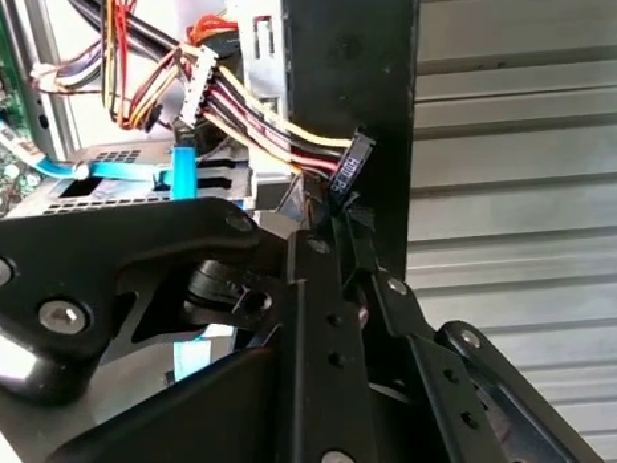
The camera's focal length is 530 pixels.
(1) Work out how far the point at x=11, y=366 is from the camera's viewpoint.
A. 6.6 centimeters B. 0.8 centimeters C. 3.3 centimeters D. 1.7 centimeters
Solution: A
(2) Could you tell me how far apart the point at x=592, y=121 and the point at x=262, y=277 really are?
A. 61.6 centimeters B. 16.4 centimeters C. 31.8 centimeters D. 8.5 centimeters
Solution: C
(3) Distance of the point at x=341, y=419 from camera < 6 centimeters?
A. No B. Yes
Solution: A
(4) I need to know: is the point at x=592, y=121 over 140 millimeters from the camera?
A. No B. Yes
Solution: B
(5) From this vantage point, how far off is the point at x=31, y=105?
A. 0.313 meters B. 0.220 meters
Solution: A
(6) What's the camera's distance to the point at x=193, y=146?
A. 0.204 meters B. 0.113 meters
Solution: A
